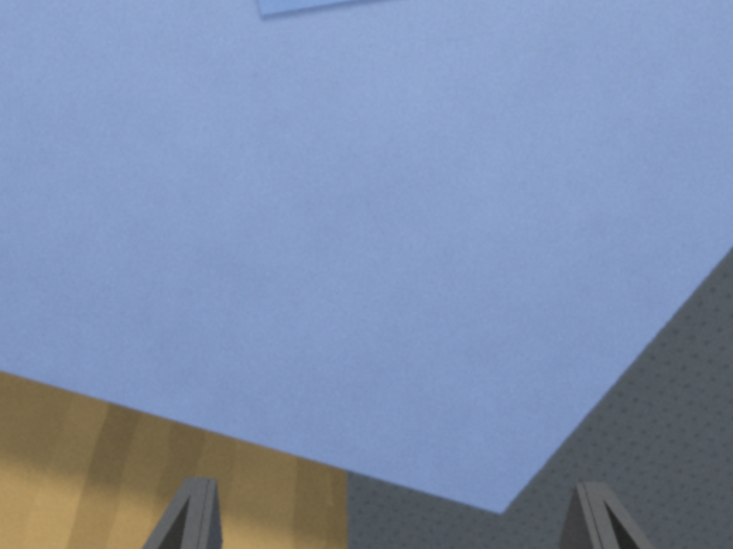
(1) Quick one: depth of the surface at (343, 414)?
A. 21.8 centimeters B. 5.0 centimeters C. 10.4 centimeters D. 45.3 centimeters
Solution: D
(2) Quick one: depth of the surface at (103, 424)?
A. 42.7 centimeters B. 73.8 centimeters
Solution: B
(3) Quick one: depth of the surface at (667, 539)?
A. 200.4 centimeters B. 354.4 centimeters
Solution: A
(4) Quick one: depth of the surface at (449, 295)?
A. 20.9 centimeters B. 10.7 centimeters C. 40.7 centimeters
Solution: C
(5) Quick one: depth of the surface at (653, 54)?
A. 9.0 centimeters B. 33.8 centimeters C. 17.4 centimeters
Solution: B
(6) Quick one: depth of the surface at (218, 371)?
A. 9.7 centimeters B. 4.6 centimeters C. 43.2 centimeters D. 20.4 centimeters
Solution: C
